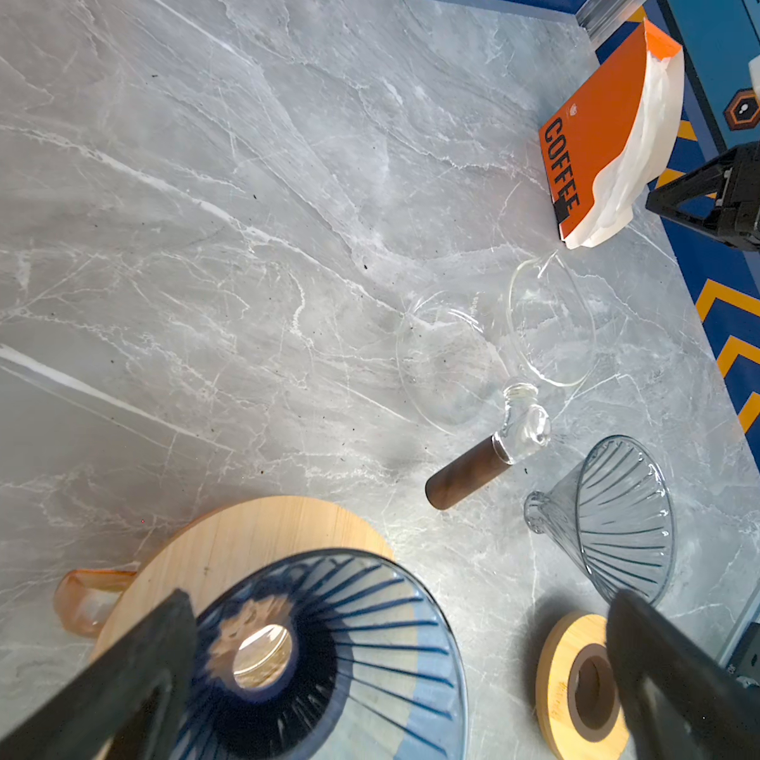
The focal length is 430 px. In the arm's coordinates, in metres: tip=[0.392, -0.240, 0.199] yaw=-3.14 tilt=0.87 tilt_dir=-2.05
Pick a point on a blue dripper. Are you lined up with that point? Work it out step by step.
Blue dripper: pixel (370, 631)
Spot straight below the gripper: (324, 583)
Offset right in the image ≈ 0.022 m
Offset up in the image ≈ -0.018 m
Image right, in the arm's axes = (cos(yaw), sin(yaw)) = (cos(-3.14), sin(-3.14)) = (-1.000, -0.002)
Image up, in the arm's axes = (-sin(yaw), cos(yaw)) = (0.002, -1.000)
Move = offset right × image right + offset up × image up = 0.022 × (-1.000, -0.002) + (-0.018) × (0.002, -1.000) = (-0.022, 0.018) m
New position = tip + move = (0.392, -0.240) + (-0.022, 0.018) = (0.370, -0.222) m
Distance to move = √((-0.022)² + 0.018²) = 0.028 m
Lined up (within 0.02 m)? 0.028 ≥ 0.02, so no
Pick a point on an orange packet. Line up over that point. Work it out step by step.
Orange packet: pixel (595, 145)
Spot straight below the gripper: (324, 583)
Offset right in the image ≈ 0.279 m
Offset up in the image ≈ 0.333 m
Image right, in the arm's axes = (cos(yaw), sin(yaw)) = (cos(-3.14), sin(-3.14)) = (-1.000, -0.002)
Image up, in the arm's axes = (-sin(yaw), cos(yaw)) = (0.002, -1.000)
Move = offset right × image right + offset up × image up = 0.279 × (-1.000, -0.002) + 0.333 × (0.002, -1.000) = (-0.278, -0.334) m
New position = tip + move = (0.392, -0.240) + (-0.278, -0.334) = (0.114, -0.574) m
Distance to move = √((-0.278)² + (-0.334)²) = 0.435 m
Already lined up (within 0.02 m)? 0.435 ≥ 0.02, so no
